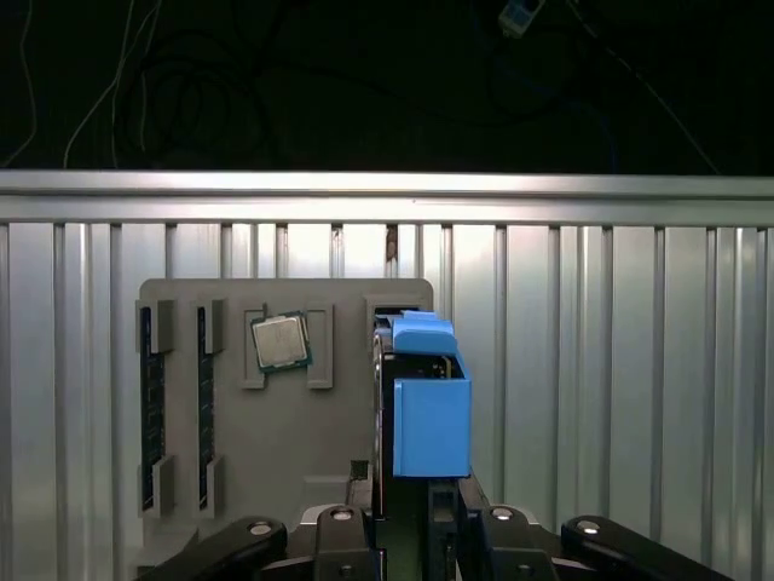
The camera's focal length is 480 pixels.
How far should the jaws open to grab the processor chip?
(A) 11 millimetres (B) 20 millimetres (C) 36 millimetres
-> C
